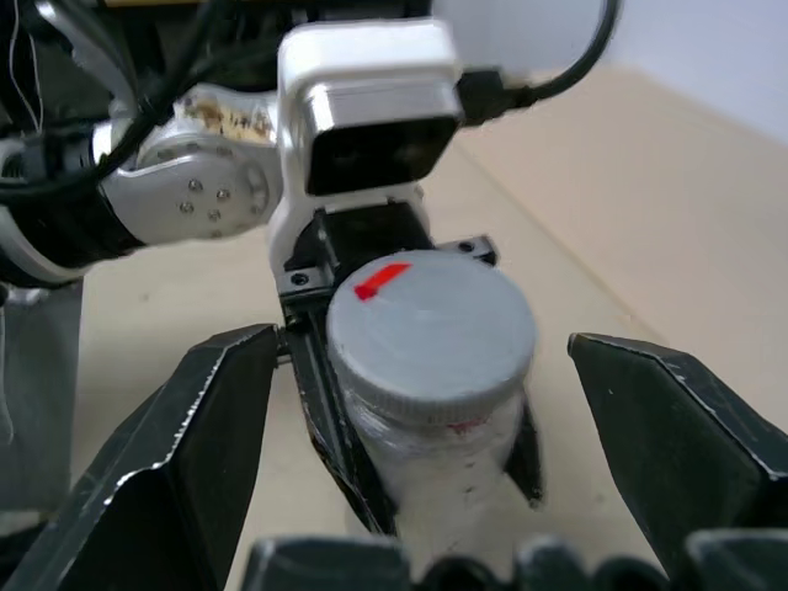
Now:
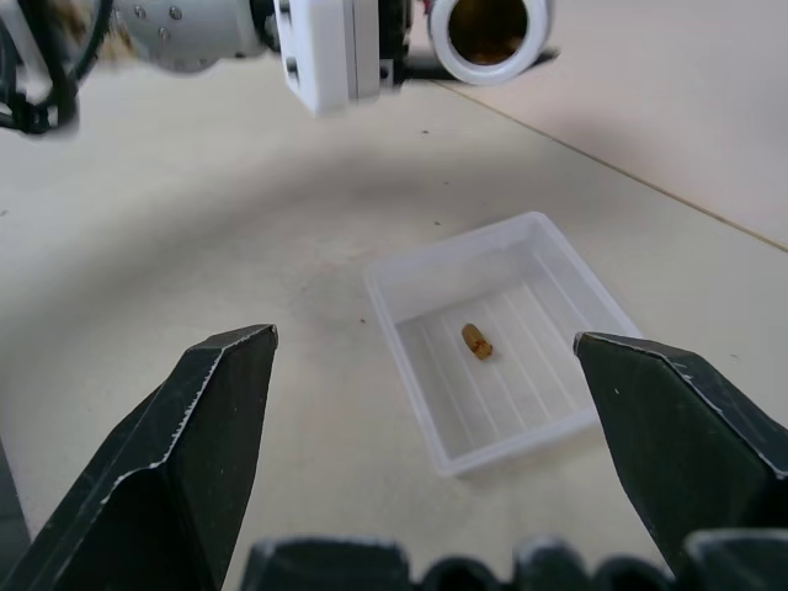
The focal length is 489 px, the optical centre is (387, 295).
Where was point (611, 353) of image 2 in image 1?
on the gripper
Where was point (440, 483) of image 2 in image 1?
out of view
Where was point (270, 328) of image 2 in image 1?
on the gripper
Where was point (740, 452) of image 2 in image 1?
on the gripper
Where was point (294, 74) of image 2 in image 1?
moved
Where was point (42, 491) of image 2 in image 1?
out of view
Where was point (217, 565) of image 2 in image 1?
on the gripper
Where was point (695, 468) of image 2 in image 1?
on the gripper
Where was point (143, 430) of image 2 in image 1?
on the gripper
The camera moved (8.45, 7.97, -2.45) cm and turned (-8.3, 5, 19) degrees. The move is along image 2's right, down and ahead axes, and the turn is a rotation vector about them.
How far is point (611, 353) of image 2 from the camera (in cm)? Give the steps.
Match in image 1: it moves with the camera, so can't triangulate
Depth by eye ~ 9.0 cm
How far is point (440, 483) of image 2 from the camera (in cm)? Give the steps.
Match in image 1: out of view, so can't triangulate
Depth by eye ~ 22.4 cm
